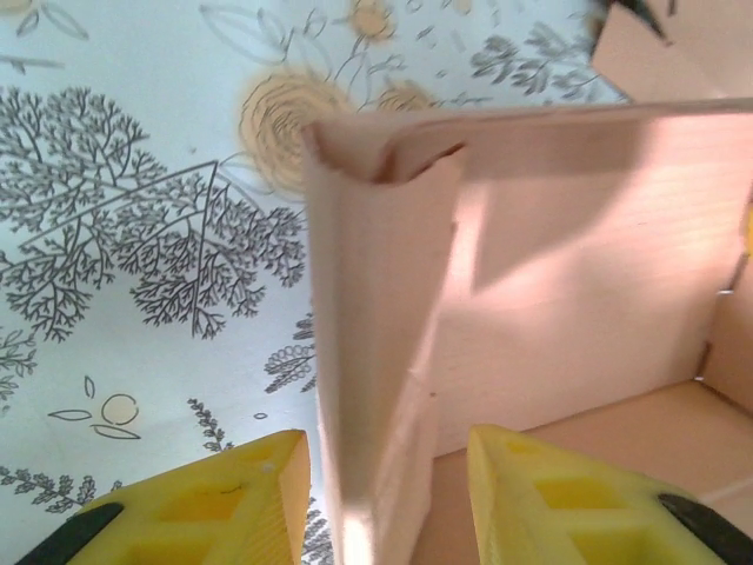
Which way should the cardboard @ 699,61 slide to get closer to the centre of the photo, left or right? left
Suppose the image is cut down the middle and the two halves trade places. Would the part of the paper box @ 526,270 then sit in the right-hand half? no
